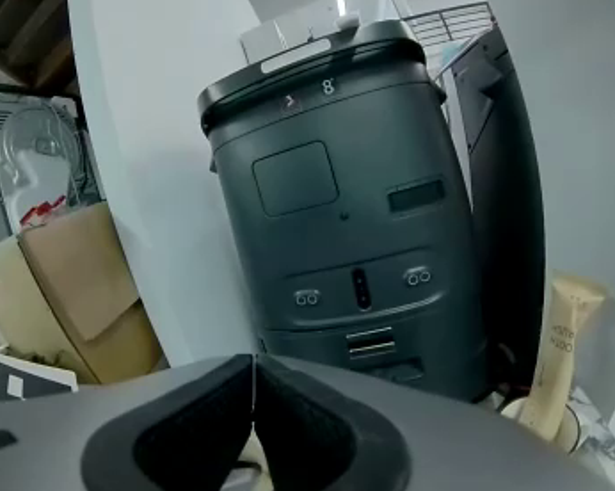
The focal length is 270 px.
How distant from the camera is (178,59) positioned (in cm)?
72.7

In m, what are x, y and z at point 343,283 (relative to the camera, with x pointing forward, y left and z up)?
(0.560, -0.076, -0.079)

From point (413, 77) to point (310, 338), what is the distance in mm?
591

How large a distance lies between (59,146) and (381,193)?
151.0 centimetres

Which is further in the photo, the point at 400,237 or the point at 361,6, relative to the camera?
the point at 361,6

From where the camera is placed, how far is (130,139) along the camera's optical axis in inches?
19.48

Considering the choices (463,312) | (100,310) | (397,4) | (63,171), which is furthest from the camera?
(397,4)

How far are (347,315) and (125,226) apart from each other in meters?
0.536

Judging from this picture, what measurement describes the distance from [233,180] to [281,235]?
0.161 meters

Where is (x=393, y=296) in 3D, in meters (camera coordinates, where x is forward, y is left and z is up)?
(0.555, -0.179, -0.105)

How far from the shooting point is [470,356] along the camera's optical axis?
1.950ft

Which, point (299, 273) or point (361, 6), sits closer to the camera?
point (299, 273)

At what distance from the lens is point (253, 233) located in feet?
1.874

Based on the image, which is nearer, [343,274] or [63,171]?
[343,274]

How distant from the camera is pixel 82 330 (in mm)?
412

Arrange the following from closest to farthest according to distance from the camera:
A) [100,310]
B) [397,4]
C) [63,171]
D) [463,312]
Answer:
1. [100,310]
2. [463,312]
3. [63,171]
4. [397,4]

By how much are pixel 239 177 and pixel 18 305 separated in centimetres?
57.9

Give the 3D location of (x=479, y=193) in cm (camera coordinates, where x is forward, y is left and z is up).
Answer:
(80.6, -55.6, 15.7)

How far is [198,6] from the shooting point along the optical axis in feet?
3.106

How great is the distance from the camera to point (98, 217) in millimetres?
497

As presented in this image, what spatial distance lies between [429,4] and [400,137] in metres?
6.105

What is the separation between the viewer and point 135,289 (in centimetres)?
56.7

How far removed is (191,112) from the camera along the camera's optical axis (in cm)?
76.4
